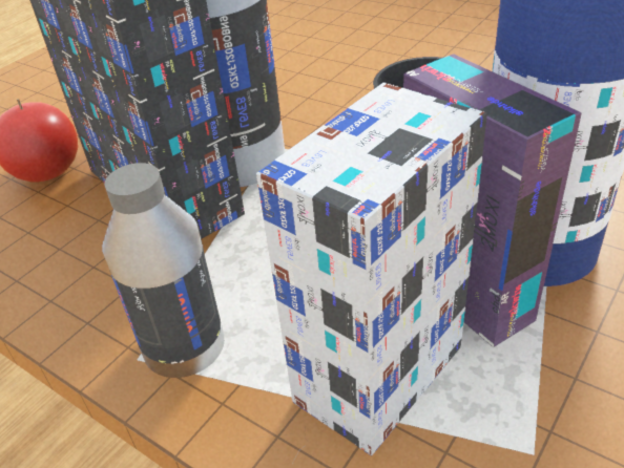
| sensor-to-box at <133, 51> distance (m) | 0.406 |
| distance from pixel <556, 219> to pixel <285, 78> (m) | 0.425 |
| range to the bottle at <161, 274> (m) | 0.359 |
